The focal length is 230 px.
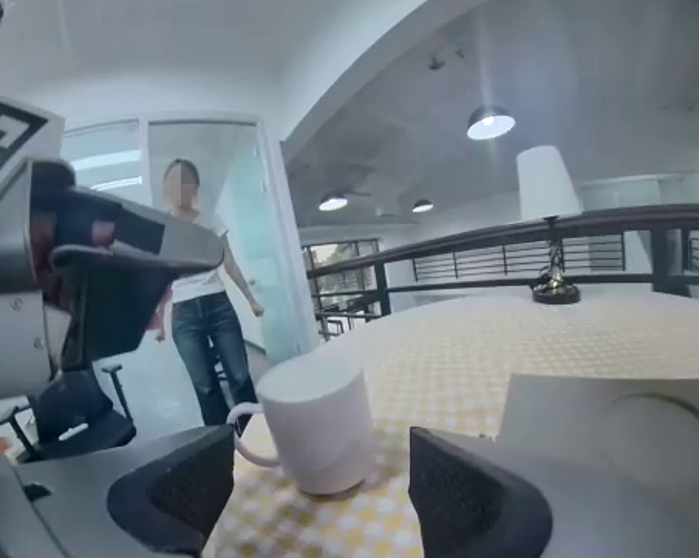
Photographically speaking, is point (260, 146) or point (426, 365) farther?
point (260, 146)

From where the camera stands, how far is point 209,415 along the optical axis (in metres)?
0.969

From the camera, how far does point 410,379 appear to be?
291mm

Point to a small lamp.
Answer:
[549, 207]

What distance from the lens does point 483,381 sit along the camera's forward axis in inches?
9.73

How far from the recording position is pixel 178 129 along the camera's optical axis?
4.353 ft

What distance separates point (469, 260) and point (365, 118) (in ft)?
14.223

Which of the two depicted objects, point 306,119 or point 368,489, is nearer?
point 368,489

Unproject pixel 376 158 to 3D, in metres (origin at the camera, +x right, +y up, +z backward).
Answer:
(0.546, 2.347, -4.390)

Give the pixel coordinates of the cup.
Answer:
(314, 422)

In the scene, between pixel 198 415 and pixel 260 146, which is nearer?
pixel 198 415

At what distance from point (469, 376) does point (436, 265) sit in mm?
6740

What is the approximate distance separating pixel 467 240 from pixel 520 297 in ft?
1.449

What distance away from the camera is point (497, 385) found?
0.230 meters

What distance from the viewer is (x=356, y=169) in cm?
468.6

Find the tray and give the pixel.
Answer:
(555, 407)

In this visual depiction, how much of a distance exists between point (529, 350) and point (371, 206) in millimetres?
4916

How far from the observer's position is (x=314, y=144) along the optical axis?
11.934 ft

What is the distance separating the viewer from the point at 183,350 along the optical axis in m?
0.952

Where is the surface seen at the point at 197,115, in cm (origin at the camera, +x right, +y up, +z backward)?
(-107.8, 127.2, -137.6)
